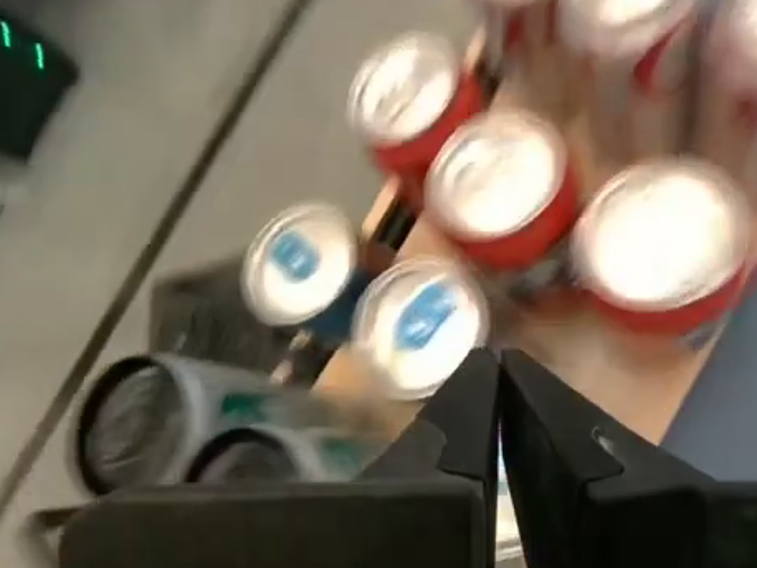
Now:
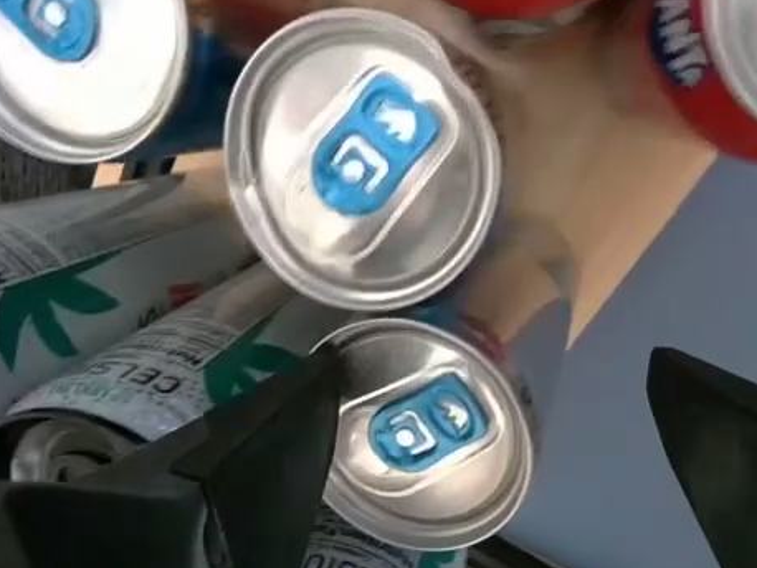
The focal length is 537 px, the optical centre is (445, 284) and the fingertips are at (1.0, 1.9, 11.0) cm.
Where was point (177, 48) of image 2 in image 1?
[341, 280]
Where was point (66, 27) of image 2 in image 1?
[298, 268]
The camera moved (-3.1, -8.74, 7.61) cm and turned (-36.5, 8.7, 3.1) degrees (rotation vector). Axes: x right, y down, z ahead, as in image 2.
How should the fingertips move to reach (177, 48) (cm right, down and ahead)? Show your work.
Same point in image 1: (341, 280)
Lens distortion: small
Without the rotation = (341, 280) rotated by (36.5, -8.7, -3.1) degrees = (200, -120)
Parallax in y = -120 - 48 = -168 px
Pixels from centre = -120 - 284 = -404 px
Depth = (focal length * move down - pixels from centre * move ahead) / parallax = (537 * (-8.74) - (-404) * 7.61) / (-168) = (-4693.38 - (-3074.44)) / (-168) = -1618.94 / (-168) = 9.6 cm
Right of the camera = (x - centre x) * depth / focal length = (177 - 445) * 9.6 / 537 = -4.8 cm
Down from the camera = (y - centre y) * depth / focal length = (48 - 284) * 9.6 / 537 = -4.2 cm
From the fingertips = (right, down, depth) - fingertips = (-4.8, -4.2, 9.6) - (1.0, 1.9, 11.0) = (-5.8, -6.1, -1.4) cm
Would closing now pinch that exact spot? no
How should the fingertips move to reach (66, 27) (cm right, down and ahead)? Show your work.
Same point in image 1: (298, 268)
Lens distortion: small
Without the rotation = (298, 268) rotated by (36.5, -8.7, -3.1) degrees = (135, -140)
Parallax in y = -140 - 27 = -167 px
Pixels from centre = -140 - 284 = -424 px
Depth = (focal length * move down - pixels from centre * move ahead) / parallax = (537 * (-8.74) - (-424) * 7.61) / (-167) = (-4693.38 - (-3226.64)) / (-167) = -1466.74 / (-167) = 8.8 cm
Right of the camera: about -6.3 cm
Down from the camera: about -4.3 cm
From the fingertips = (right, down, depth) - fingertips = (-6.3, -4.3, 8.8) - (1.0, 1.9, 11.0) = (-7.3, -6.2, -2.2) cm
Would closing now pinch that exact spot? no
